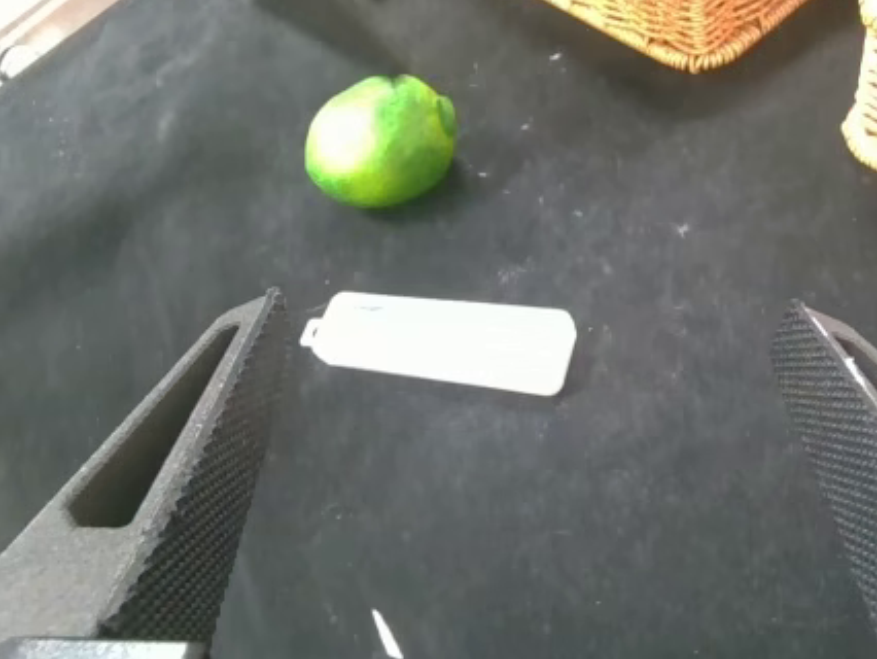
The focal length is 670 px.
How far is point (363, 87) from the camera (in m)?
0.338
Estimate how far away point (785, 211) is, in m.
0.288
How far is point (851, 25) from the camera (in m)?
0.326
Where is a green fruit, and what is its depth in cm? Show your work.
Pixel: (377, 153)
Opposite edges: (307, 142), (453, 142)
Apparent size = 453 - 307 = 146 px
Real size ≈ 7.5 cm
Depth = focal length · real size / apparent size = 670 · 7.5 / 146 = 34.4 cm
